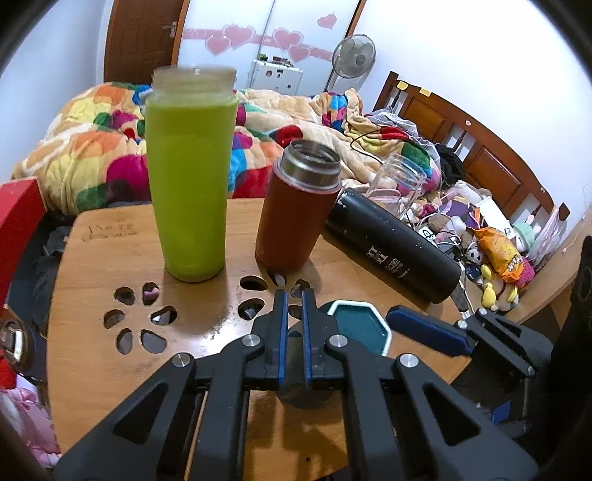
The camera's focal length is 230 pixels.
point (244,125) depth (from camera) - 648 mm
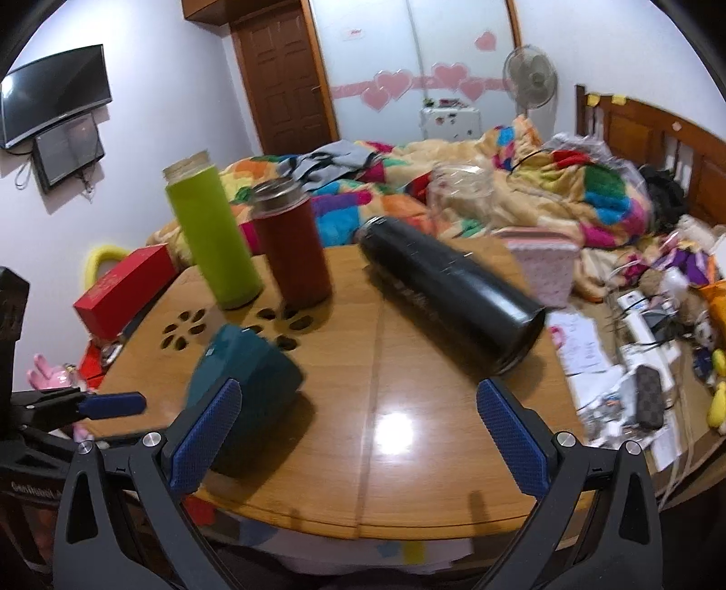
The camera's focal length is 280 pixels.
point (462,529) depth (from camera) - 116 mm
